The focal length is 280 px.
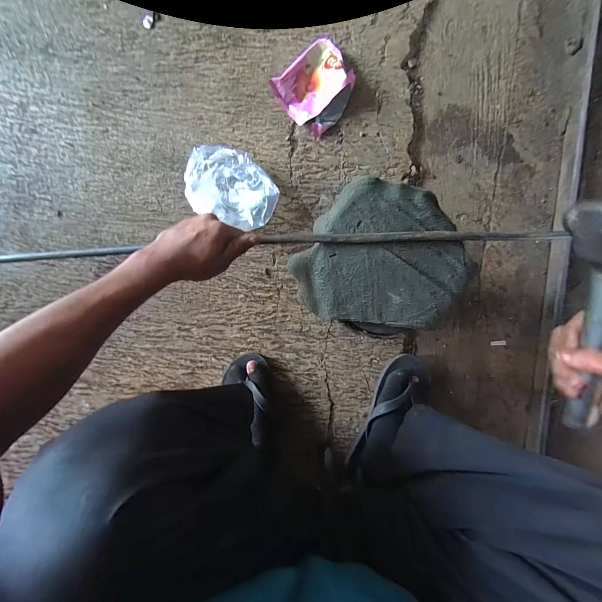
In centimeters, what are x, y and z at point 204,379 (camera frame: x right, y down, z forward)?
(-20.4, 16.5, 59.1)

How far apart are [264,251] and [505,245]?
50.6 centimetres

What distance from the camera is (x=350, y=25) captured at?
591 mm

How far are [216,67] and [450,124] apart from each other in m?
0.508

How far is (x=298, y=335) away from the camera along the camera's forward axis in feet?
1.915

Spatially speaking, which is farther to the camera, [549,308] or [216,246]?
[549,308]

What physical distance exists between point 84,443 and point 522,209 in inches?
30.53

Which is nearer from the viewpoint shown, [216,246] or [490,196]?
[216,246]

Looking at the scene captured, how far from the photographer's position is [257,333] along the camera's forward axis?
23.11 inches

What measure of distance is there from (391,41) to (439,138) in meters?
0.226

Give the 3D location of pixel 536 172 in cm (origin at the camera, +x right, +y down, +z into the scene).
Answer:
(49.8, -27.1, 59.1)

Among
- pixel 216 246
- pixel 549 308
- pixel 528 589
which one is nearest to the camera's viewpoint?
pixel 528 589

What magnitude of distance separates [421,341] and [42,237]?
84.5cm

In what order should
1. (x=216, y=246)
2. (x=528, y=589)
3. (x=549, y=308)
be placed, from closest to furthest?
(x=528, y=589)
(x=216, y=246)
(x=549, y=308)

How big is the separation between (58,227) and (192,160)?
337mm

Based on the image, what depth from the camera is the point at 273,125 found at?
59.0 cm

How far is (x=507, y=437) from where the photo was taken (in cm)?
57.4

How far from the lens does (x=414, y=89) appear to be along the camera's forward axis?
594 mm

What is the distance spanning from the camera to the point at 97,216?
0.604 metres

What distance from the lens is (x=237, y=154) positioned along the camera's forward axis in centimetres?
56.9

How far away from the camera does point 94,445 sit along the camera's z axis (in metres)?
0.174

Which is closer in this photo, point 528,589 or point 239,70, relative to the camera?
point 528,589

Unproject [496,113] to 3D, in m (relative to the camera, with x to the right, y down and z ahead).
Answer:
(0.411, -0.394, 0.590)
